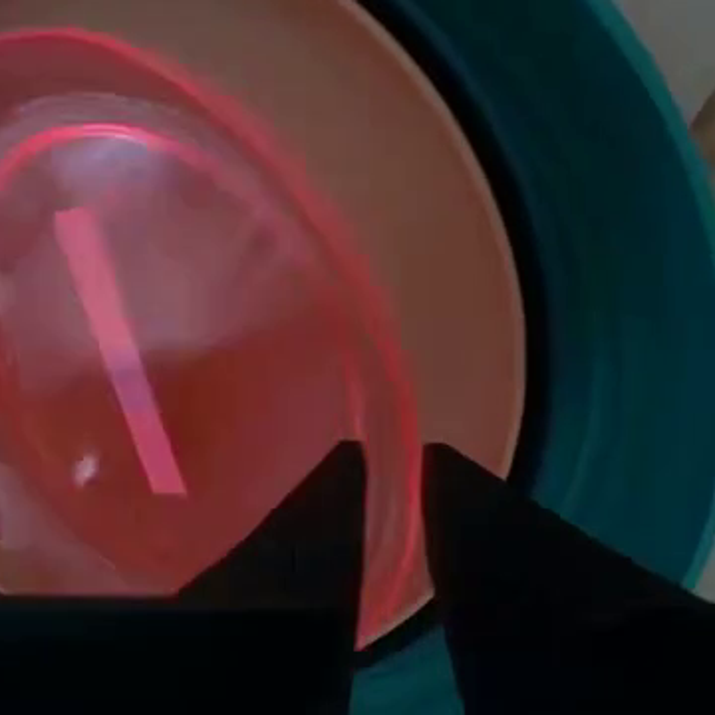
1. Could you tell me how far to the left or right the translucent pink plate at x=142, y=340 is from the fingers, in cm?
6.0 centimeters left
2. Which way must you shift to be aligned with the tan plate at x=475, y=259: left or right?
right
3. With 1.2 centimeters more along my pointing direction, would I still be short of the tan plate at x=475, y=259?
yes
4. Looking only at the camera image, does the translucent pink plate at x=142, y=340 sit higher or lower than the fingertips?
higher
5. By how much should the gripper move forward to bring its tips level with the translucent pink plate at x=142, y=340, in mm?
56 millimeters
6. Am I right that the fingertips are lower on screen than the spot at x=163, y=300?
yes
